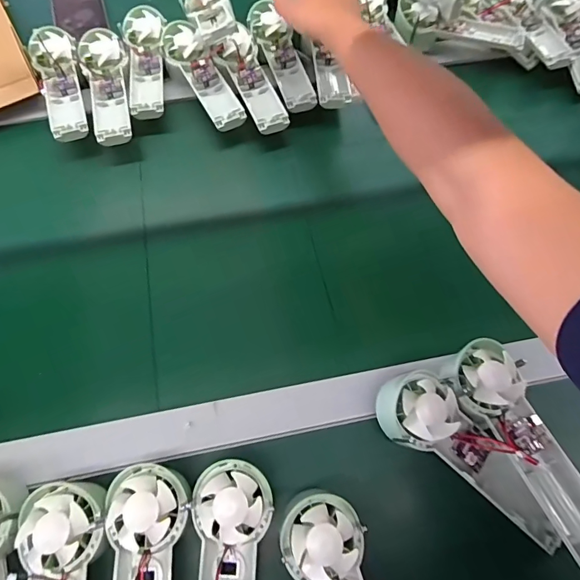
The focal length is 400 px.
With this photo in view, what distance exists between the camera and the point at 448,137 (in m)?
0.303

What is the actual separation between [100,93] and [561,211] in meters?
0.515

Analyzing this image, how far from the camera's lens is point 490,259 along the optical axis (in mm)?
288

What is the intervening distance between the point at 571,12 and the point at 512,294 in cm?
54.0

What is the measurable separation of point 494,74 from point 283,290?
0.457 meters

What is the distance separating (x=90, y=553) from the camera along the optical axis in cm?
31.7

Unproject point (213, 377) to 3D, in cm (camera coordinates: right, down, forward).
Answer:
(-10.3, 11.3, 53.9)

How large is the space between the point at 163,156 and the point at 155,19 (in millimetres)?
197

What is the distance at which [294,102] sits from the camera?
501mm

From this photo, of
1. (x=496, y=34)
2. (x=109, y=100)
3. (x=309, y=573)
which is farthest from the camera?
(x=496, y=34)

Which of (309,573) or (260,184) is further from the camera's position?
(260,184)

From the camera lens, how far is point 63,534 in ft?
1.001

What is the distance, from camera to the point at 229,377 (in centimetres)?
54.4

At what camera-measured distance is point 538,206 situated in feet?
0.889

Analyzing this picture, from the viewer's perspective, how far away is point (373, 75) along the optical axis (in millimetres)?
351

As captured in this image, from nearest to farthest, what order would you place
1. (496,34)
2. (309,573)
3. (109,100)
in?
1. (309,573)
2. (109,100)
3. (496,34)

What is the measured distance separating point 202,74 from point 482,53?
0.394 m

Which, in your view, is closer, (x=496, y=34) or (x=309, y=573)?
(x=309, y=573)

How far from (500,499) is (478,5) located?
2.075 feet

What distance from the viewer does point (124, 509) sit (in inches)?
12.28

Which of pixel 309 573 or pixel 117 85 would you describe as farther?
pixel 117 85

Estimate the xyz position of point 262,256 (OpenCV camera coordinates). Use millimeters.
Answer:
(-39, -49, 552)

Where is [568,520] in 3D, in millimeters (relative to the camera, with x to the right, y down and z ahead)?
(216, 179, 338)
